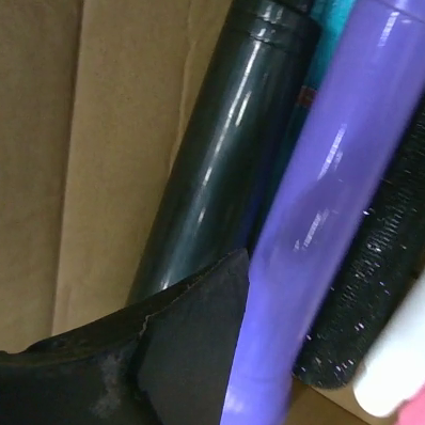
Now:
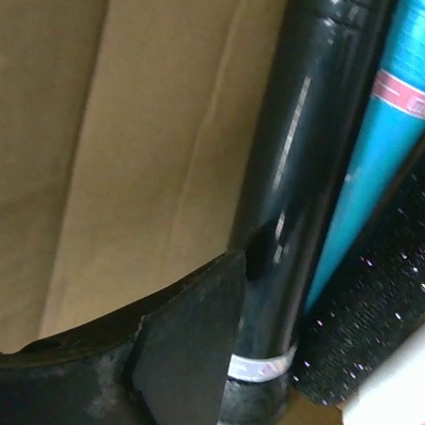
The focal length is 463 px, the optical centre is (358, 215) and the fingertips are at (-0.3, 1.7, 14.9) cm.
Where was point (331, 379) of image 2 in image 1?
[330, 360]
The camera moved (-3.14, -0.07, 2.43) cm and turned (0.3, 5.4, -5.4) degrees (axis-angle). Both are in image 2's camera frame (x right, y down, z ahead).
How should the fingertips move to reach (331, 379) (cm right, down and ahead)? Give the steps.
Same point in image 1: (330, 360)
Lens distortion: small
With the camera's turn undone = (330, 360) rotated by (-0.3, -5.4, 5.4) degrees = (272, 359)
Shift in x = 272 - 331 = -59 px
Pixels from centre = 272 - 358 = -86 px
Depth = (focal length × move right - pixels from centre × move ahead) / shift = (463 × (-3.14) - (-86) × 2.43) / (-59) = (-1453.82 - (-208.98)) / (-59) = -1244.84 / (-59) = 21.1 cm
Right of the camera = (x - centre x) × depth / focal length = (331 - 358) × 21.1 / 463 = -1.2 cm
Down from the camera = (y - centre y) × depth / focal length = (379 - 215) × 21.1 / 463 = 7.5 cm
Offset = (right, down, depth) - fingertips = (-1.2, 7.5, 21.1) - (-0.3, 1.7, 14.9) = (-0.9, 5.8, 6.2) cm
If I closed now, would that point be between the fingertips? no
